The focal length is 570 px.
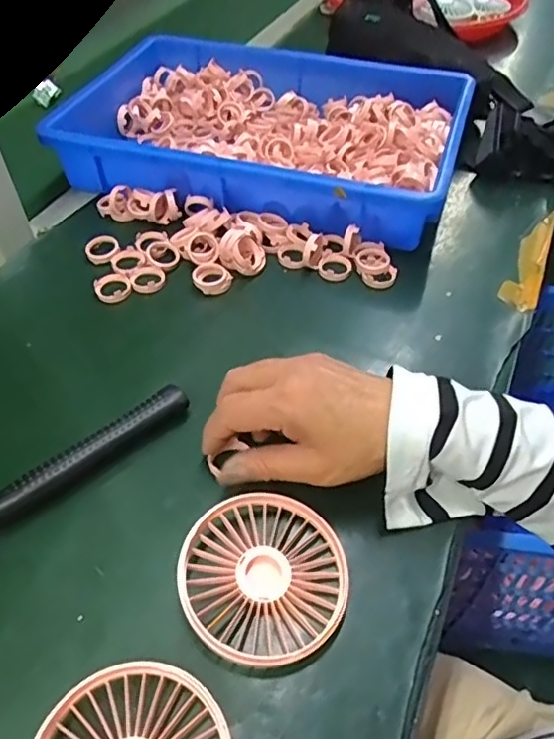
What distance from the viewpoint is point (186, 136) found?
59.7cm

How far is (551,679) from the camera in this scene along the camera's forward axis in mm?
1033

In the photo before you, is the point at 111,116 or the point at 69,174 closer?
the point at 69,174

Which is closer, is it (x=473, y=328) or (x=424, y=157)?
(x=473, y=328)

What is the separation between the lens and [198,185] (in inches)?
19.78

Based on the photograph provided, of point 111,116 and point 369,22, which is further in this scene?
point 369,22

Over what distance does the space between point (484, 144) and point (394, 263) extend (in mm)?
175

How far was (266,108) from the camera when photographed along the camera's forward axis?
62.4cm

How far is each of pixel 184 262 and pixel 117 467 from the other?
19.4cm

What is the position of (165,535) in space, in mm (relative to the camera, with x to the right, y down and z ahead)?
(-65, 96, 333)

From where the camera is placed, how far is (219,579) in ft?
1.00

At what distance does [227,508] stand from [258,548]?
0.03 meters

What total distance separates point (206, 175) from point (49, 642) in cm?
36.8

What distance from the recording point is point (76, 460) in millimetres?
351

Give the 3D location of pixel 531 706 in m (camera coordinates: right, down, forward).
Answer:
(0.182, 0.242, 0.411)

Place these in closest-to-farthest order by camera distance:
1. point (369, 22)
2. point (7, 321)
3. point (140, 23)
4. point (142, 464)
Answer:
point (142, 464)
point (7, 321)
point (369, 22)
point (140, 23)

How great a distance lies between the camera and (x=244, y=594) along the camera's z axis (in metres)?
0.30

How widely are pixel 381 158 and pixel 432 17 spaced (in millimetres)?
311

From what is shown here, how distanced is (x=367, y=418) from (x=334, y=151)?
335mm

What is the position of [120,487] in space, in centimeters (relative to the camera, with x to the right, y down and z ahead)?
(-9.7, 7.3, 35.5)

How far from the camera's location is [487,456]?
1.018ft

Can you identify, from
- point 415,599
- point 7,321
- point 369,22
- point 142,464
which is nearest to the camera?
point 415,599

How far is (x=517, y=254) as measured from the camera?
0.49 meters
